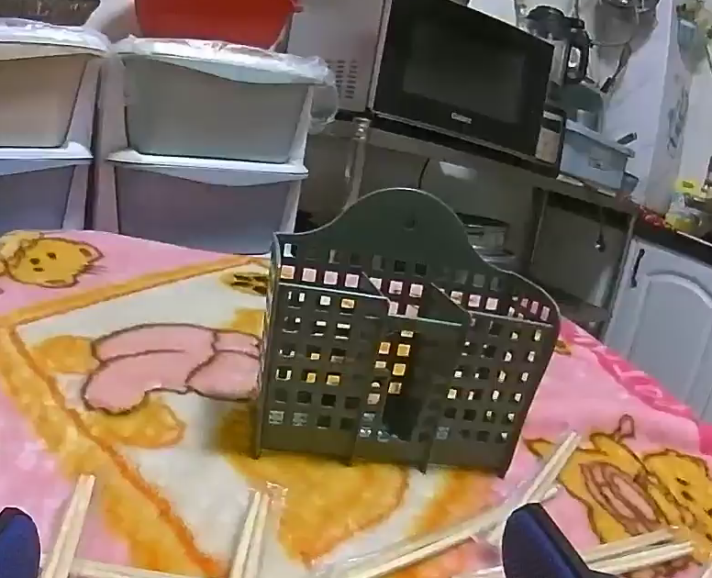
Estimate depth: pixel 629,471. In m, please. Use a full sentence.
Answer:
Pixel 629,471 lies at roughly 0.401 m from the camera.
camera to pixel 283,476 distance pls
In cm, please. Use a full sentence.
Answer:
The distance from the camera to pixel 283,476 is 30.6 cm.
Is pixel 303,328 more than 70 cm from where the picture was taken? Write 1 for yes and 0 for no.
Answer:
0
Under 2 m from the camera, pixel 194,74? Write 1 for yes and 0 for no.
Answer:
1
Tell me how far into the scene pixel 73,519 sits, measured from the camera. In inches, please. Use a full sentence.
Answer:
Pixel 73,519 lies at roughly 8.7 in from the camera.
